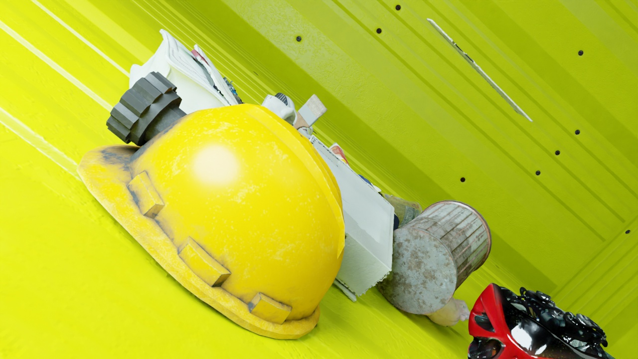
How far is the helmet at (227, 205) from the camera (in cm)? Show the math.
Opposite edges: (110, 112), (338, 271)
Physical size ~ 25.1 cm
Size in the image = sqrt((338 - 110)**2 + (271 - 112)**2) = 278 px
Focal length ~ 460 px
Depth = focal length * physical size / size in the image = 460 * 25.1 / 278 = 41.5 cm
